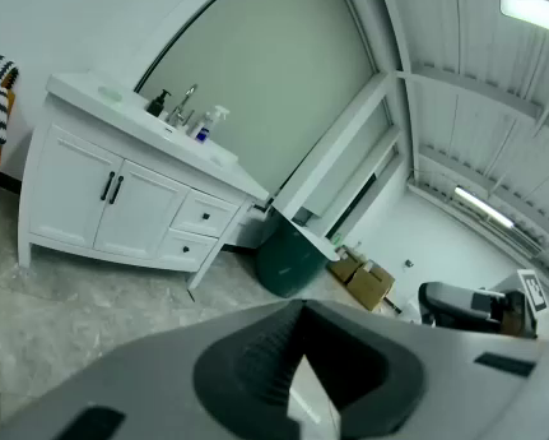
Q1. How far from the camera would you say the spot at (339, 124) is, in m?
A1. Depth: 1.815 m.

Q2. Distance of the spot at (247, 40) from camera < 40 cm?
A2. no

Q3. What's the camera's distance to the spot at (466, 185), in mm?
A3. I'd estimate 2302 mm.

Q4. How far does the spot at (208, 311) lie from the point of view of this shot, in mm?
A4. Close to 1123 mm.

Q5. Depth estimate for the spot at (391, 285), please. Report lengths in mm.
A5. I'd estimate 2601 mm.

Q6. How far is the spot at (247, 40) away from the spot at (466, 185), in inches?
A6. I'd say 149.7 in.

